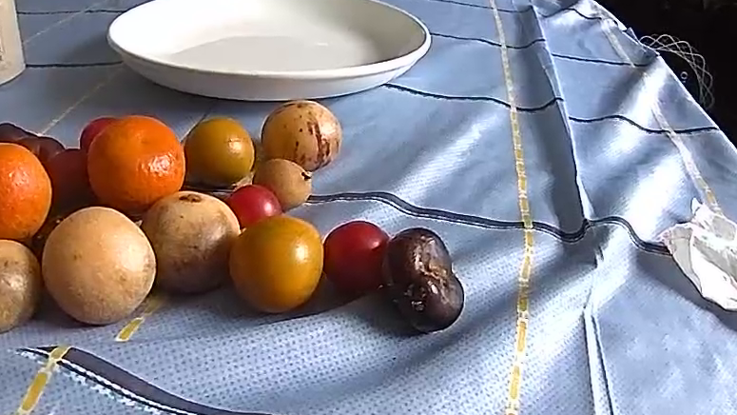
- If I add a logo on one half, which half makes it overlap the fruits located at [153, 211], left or right?
(A) left
(B) right
- A
- Is the wrinkled dark fruit located at [424, 280]'s pixel column index in the image higher than the fruits located at [153, 211]'s?
(A) yes
(B) no
- A
